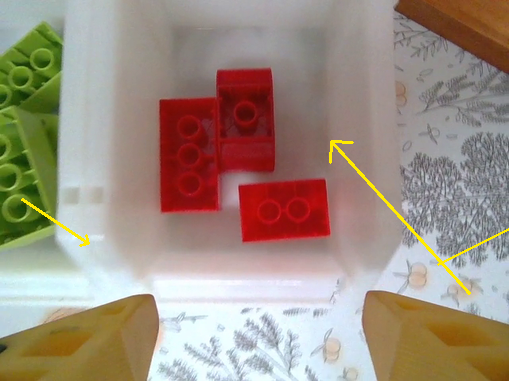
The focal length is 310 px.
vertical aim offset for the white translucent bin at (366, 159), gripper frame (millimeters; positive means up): 31
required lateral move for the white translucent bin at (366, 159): right
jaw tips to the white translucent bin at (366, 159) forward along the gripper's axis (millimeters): 48
